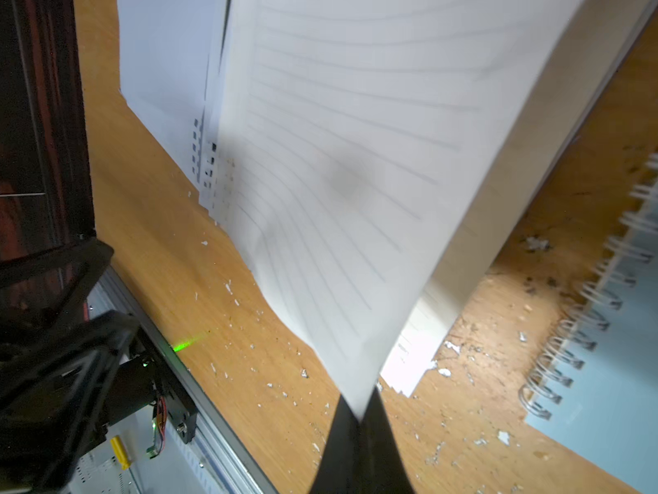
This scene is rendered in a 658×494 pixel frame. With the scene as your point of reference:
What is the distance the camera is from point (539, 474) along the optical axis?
0.120 metres

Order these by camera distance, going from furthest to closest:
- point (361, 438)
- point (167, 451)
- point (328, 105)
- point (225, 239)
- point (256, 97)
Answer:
point (167, 451) → point (225, 239) → point (256, 97) → point (328, 105) → point (361, 438)

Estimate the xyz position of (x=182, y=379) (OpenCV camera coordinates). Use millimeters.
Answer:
(-192, 163, 382)

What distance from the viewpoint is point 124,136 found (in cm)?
33.7

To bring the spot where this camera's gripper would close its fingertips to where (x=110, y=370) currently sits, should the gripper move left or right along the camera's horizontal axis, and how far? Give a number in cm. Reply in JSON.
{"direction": "left", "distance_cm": 10.8}

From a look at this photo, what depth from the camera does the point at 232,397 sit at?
0.304 metres

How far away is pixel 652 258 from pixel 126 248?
1.678 ft

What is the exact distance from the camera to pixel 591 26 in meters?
0.080

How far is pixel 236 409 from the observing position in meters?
0.305

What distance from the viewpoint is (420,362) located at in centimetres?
14.6

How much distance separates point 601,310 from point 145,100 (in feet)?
1.206

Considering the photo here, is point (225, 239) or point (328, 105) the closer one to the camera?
point (328, 105)

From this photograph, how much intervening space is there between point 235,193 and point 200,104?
0.072 meters

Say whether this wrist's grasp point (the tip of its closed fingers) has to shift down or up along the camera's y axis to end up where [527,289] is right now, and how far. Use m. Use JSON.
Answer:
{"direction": "up", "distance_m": 0.034}

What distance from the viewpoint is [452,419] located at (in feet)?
0.467

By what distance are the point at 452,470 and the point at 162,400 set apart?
15.42 inches

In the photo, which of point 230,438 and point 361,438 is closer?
point 361,438

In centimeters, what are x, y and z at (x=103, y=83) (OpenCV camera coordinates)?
(-26.0, -17.7, 34.0)

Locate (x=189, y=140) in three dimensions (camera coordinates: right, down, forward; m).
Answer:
(-0.118, -0.085, 0.244)

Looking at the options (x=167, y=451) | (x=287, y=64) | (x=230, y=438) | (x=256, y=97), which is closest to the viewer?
(x=287, y=64)

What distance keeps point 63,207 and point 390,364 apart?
2.043 ft

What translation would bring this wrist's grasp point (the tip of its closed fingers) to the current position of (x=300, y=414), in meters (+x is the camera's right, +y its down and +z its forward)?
(-0.031, 0.079, 0.137)

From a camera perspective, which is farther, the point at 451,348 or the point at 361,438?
the point at 451,348

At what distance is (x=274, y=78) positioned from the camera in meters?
0.154

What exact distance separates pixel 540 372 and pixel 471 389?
0.034m

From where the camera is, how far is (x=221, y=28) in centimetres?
18.3

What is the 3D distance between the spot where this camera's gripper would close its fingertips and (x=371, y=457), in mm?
32
